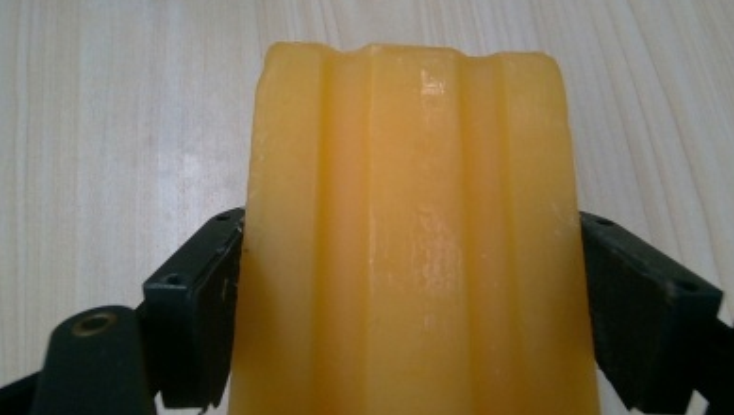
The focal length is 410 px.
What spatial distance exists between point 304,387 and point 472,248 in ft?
0.132

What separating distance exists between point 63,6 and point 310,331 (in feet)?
0.697

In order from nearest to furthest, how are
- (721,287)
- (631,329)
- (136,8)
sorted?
(631,329)
(721,287)
(136,8)

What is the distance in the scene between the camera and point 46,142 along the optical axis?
0.177 metres

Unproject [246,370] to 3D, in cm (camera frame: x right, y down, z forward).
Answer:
(-2.2, 3.0, 7.5)

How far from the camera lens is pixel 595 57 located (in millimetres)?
191

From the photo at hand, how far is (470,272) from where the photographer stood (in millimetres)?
78

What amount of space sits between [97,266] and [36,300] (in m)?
0.026

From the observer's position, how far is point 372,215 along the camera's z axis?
7.8cm

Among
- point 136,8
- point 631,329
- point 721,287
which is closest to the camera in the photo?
point 631,329

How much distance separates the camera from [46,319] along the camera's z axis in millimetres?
163

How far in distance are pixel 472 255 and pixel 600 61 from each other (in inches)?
6.44

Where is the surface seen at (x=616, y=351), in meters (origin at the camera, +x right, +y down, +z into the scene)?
(0.046, 0.026, 0.075)

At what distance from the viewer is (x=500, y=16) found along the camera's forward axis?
19.5 centimetres

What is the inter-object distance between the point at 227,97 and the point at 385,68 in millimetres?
121

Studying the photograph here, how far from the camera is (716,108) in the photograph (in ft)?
0.612

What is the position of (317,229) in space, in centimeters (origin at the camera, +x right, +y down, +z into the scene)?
(-0.9, 0.4, 8.0)

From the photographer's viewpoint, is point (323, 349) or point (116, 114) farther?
point (116, 114)

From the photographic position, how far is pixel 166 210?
173mm

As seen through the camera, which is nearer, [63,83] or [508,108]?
[508,108]

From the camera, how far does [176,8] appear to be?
19.2cm

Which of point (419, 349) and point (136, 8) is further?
point (136, 8)

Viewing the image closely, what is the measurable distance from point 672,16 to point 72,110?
28.5cm
